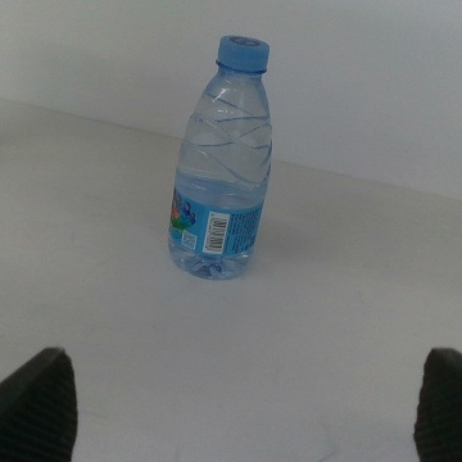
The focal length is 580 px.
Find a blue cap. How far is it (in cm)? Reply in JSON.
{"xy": [241, 50], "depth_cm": 35.0}
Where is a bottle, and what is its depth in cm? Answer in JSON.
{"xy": [222, 173], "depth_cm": 38.2}
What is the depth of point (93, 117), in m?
0.647
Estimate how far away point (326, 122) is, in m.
0.612
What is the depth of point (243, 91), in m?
0.364
